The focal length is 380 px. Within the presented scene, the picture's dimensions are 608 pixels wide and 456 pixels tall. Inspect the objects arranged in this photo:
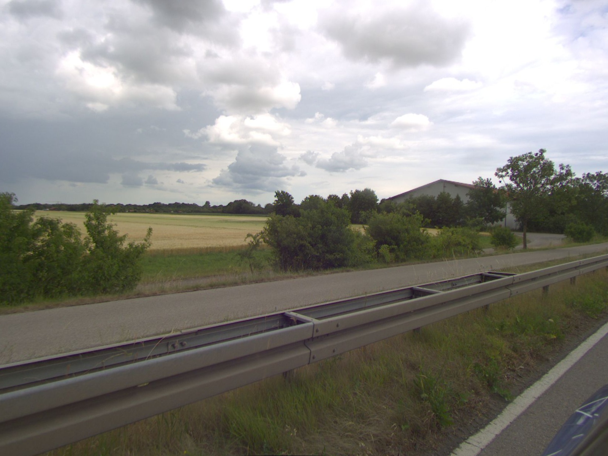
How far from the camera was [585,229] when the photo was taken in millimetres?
38673

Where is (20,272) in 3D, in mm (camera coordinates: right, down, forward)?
(-5554, 834, 7127)

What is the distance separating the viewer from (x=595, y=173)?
52.3 meters

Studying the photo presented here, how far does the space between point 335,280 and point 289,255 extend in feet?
12.3

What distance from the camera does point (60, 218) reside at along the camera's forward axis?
8.57m

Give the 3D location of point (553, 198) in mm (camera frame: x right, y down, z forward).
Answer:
(15988, -1819, 25072)

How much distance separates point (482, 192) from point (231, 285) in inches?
2566

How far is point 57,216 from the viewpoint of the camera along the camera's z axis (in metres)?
8.57

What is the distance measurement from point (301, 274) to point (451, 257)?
9.20m

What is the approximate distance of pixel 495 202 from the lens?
67.1 m

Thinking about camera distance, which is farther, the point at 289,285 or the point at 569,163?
the point at 569,163

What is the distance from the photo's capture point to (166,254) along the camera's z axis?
71.3ft

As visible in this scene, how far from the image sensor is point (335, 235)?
13.1 metres

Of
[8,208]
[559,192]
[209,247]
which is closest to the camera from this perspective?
[8,208]

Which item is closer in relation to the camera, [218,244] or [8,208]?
[8,208]

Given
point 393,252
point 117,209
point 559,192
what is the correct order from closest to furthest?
point 117,209 → point 393,252 → point 559,192

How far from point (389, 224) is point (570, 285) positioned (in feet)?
26.8

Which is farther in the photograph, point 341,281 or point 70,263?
point 341,281

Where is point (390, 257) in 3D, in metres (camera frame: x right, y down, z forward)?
(3.19, 1.05, 14.08)

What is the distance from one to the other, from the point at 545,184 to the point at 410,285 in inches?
995

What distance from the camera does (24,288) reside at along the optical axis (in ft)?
23.1

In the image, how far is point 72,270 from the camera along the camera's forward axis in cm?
772

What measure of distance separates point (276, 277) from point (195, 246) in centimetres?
1454
